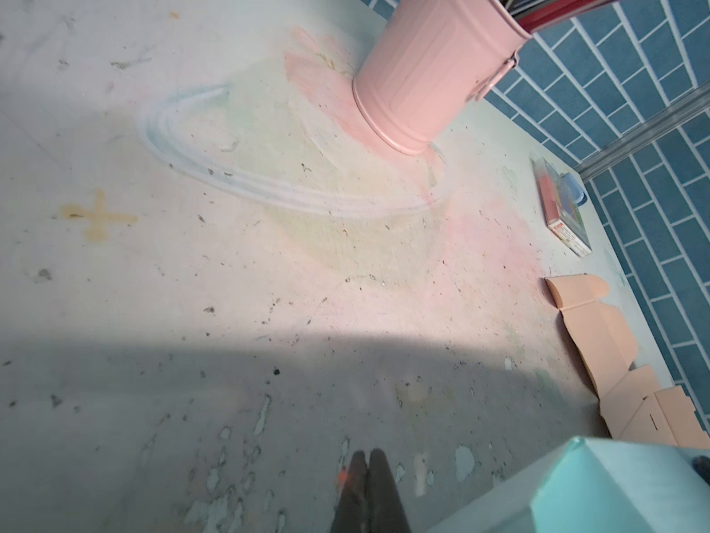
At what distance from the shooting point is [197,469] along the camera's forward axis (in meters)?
0.12

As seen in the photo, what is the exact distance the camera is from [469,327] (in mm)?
245

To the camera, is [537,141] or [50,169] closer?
[50,169]

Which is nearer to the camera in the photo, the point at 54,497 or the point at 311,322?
the point at 54,497

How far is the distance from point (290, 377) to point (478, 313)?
18.1cm

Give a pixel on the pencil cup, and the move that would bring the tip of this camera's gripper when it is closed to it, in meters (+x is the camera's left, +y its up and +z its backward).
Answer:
(431, 78), offset (-0.057, 0.194, -0.153)

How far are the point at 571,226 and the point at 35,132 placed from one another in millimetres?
568

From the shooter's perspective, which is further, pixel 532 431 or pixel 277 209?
pixel 532 431

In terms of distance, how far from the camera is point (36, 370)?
105 millimetres

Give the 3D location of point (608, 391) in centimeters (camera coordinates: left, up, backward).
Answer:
(-31.4, -14.5, -34.6)

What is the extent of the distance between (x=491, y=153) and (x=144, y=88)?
0.41 meters

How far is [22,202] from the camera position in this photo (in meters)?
0.12

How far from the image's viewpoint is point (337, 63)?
296mm

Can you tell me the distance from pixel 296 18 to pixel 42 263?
272 mm

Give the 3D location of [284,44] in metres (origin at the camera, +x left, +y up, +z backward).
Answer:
(0.057, 0.168, -0.262)

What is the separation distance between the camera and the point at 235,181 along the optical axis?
18.1 cm

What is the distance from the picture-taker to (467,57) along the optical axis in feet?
0.75

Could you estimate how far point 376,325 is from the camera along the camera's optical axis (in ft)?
0.63
